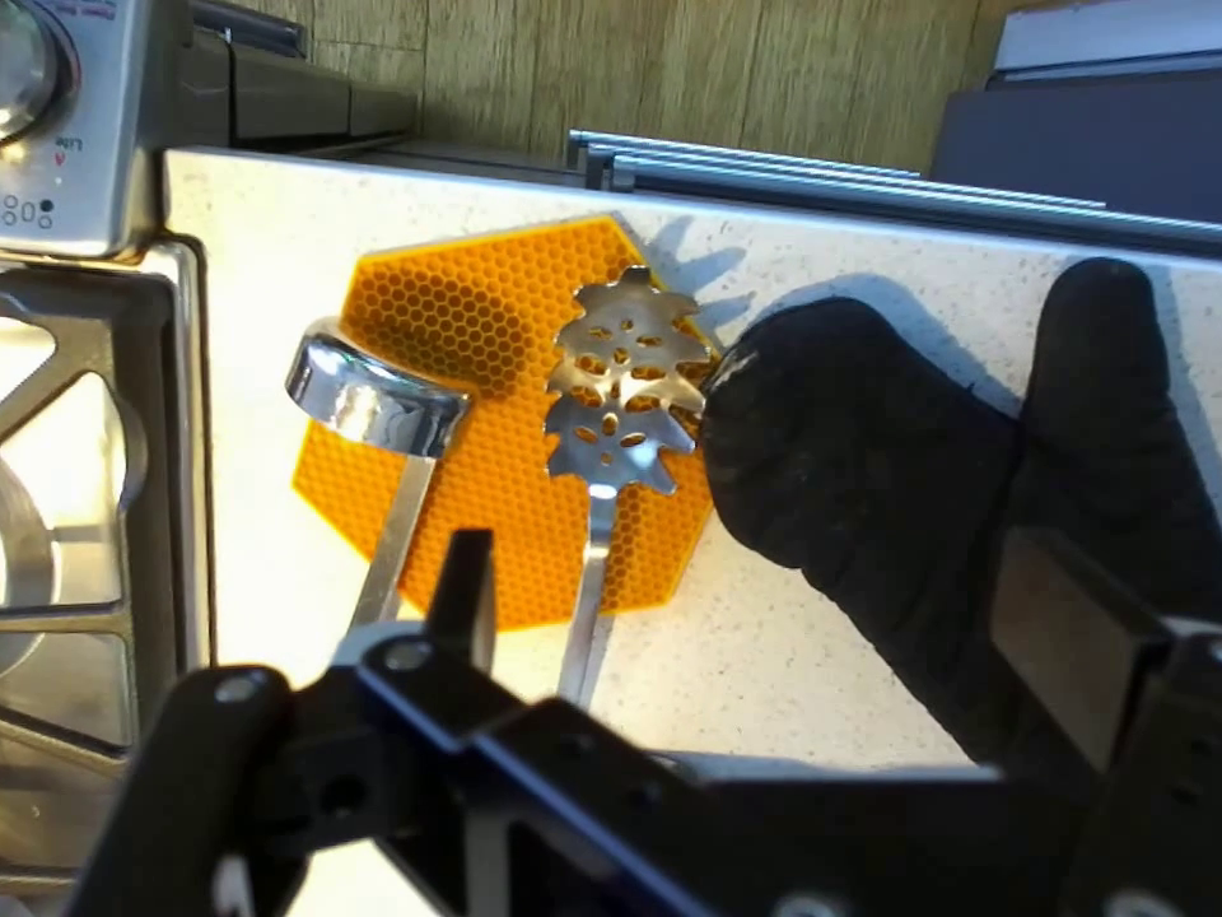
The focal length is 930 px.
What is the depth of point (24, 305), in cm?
32.3
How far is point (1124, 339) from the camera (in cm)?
35.3
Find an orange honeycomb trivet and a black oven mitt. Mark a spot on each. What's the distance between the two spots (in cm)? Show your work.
Orange honeycomb trivet: pixel (461, 307), depth ≈ 36.5 cm
Black oven mitt: pixel (873, 475), depth ≈ 35.8 cm
Gap in the image plane ≈ 17.2 cm
Depth gap = 36.5 − 35.8 = 0.7 cm
Total distance = √(gap in the image plane² + depth gap²) = √(17.2² + 0.7²) = 17.2 cm
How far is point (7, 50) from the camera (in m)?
0.311
